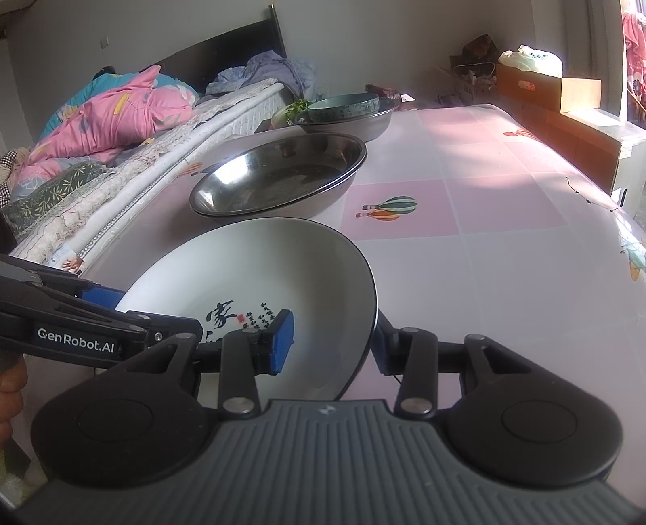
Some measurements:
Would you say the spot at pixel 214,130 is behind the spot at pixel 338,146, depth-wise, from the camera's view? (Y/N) Y
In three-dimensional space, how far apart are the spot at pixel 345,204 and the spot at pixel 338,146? approx. 10.0 centimetres
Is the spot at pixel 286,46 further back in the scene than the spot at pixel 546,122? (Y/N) Y
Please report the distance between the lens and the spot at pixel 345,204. approx. 30.5 centimetres
